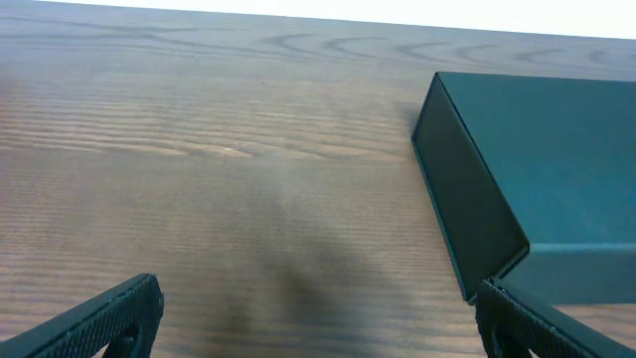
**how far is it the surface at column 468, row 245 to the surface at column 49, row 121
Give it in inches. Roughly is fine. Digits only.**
16

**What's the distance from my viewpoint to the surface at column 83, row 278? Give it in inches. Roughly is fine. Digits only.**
9

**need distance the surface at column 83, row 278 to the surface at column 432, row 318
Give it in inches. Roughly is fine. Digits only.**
10

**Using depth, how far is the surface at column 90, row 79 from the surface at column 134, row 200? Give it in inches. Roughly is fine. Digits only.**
8

